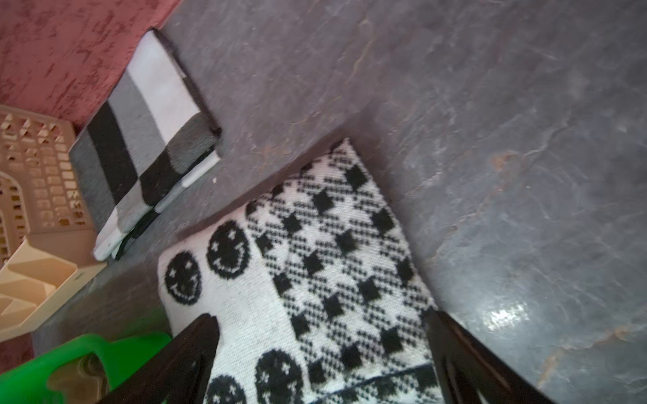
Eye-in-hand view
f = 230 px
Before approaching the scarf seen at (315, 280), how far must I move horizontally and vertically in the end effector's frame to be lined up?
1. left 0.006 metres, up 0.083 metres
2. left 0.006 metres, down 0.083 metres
2
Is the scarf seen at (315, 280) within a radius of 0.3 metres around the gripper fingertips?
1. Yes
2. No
1
